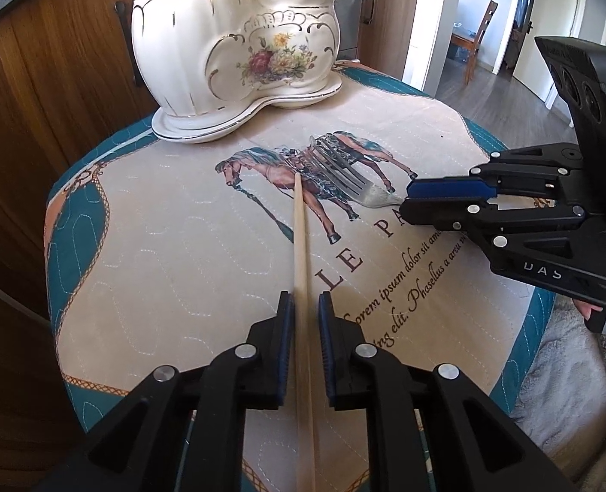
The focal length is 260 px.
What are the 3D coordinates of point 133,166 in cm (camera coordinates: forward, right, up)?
(18.1, -14.3, 6.6)

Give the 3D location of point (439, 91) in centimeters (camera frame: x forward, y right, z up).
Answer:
(145.4, 97.0, 108.6)

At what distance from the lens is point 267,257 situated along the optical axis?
14.4 cm

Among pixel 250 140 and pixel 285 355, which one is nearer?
pixel 285 355

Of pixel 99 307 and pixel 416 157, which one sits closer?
pixel 99 307

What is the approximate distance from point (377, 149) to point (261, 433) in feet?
0.68

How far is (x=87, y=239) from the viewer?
5.63 inches

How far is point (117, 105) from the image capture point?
289mm

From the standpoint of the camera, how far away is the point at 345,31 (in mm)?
537

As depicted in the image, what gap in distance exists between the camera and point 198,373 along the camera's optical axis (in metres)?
0.07

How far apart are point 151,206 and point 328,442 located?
0.18 m

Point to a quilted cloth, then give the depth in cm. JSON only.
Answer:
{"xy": [169, 257], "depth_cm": 14.2}

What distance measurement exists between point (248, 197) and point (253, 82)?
0.09 m

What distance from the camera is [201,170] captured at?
0.18m

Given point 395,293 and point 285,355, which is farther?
point 395,293

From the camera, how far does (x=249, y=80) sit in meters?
0.17

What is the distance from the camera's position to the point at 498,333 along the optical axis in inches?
4.59

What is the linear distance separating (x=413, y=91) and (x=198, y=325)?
0.33 metres

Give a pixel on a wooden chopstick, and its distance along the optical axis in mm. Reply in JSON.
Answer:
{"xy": [300, 231], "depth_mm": 152}
